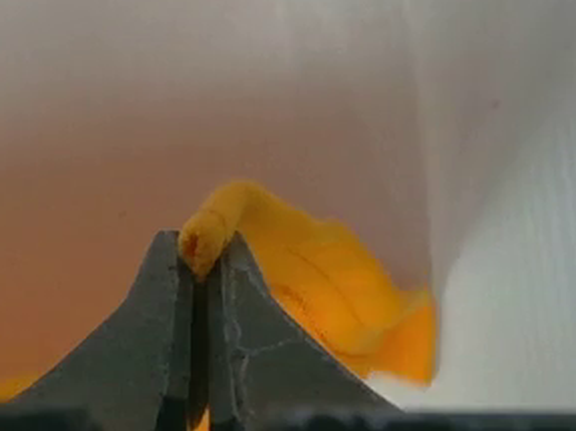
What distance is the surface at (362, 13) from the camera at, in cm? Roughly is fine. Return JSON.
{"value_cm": 30}

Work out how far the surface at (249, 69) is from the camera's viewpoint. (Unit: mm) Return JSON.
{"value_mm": 320}

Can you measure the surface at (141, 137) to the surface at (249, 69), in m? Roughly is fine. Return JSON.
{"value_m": 0.06}

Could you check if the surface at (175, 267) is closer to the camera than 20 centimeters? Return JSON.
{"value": true}

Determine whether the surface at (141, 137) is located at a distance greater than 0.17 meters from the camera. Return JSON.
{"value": true}

